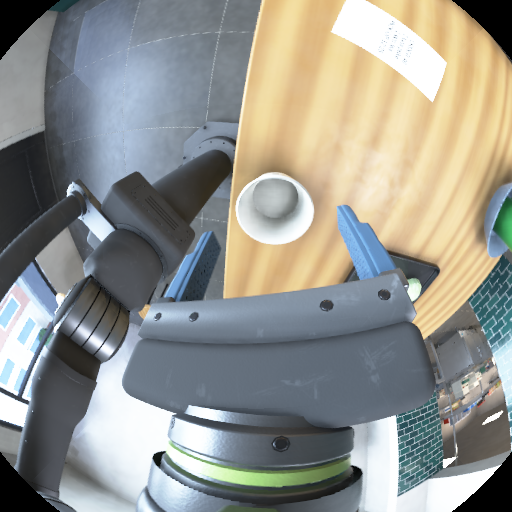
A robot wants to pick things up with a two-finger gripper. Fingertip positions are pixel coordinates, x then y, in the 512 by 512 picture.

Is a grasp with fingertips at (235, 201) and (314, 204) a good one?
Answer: Yes

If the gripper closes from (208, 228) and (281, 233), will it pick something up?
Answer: No

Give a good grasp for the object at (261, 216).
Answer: [[234, 196], [316, 199]]

